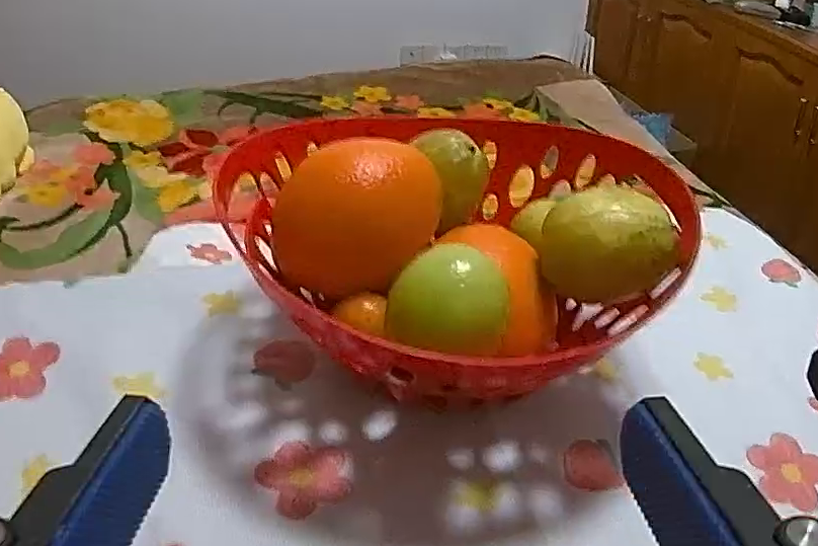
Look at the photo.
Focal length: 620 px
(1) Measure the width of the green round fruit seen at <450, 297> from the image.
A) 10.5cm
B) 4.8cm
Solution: B
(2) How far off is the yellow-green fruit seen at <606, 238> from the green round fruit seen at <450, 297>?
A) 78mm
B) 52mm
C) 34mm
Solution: A
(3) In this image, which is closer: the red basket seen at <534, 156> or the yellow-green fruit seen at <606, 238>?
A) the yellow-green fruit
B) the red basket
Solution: A
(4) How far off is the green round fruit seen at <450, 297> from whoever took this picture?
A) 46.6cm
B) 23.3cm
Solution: B
